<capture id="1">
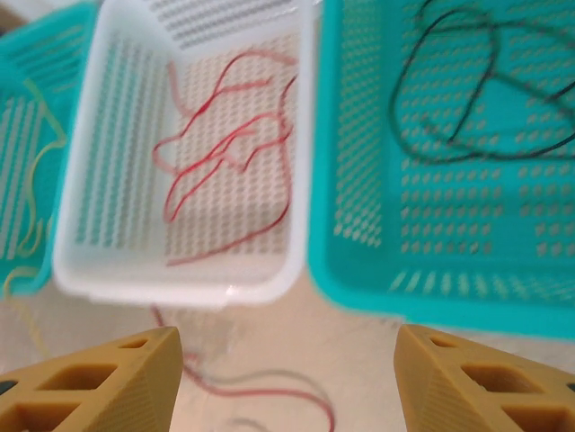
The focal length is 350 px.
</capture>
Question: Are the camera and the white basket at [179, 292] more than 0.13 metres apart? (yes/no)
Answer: yes

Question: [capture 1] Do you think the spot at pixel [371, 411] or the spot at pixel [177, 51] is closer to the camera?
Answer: the spot at pixel [371, 411]

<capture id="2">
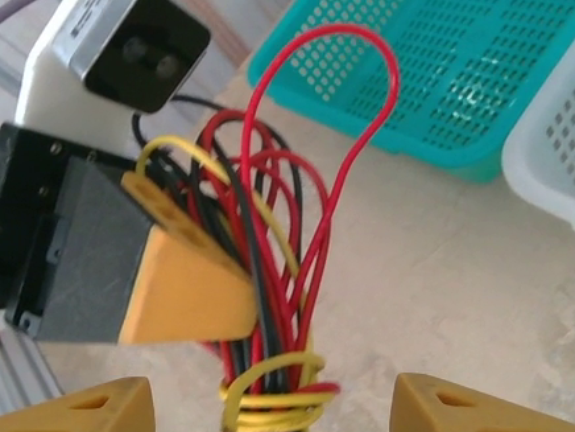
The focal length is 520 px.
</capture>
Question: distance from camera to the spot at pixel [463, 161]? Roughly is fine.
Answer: 0.34 metres

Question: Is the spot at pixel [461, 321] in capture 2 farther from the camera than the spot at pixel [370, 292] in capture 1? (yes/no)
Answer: yes

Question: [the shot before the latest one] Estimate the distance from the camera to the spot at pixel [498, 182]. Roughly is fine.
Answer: 0.29 metres

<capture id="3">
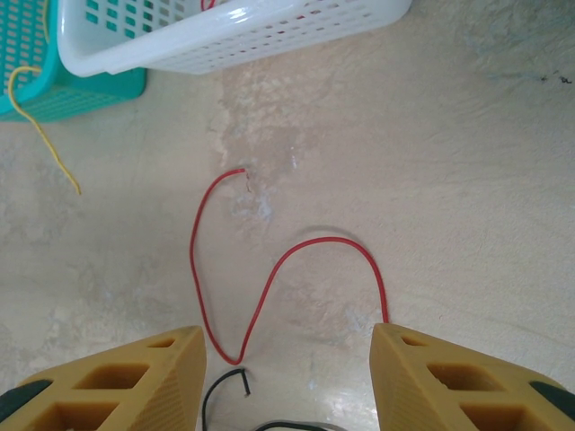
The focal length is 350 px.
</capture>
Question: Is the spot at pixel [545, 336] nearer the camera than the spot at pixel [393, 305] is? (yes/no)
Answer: yes

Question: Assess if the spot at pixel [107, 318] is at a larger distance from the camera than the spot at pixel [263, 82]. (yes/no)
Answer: yes

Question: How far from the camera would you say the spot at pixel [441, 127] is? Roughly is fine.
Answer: 0.22 metres

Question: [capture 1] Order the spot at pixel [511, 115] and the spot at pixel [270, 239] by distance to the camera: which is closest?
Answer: the spot at pixel [511, 115]

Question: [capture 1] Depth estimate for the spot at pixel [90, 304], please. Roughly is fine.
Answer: 0.46 metres

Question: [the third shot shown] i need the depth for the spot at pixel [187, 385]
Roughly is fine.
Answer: 0.08 metres

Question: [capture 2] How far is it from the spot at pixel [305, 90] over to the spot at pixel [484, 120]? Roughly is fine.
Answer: 0.18 metres

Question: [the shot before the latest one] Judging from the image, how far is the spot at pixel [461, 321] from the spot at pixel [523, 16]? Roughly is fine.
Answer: 0.30 metres

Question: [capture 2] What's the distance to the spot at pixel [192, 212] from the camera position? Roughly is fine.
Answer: 0.18 metres

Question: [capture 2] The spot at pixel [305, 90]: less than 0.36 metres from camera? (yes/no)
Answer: no

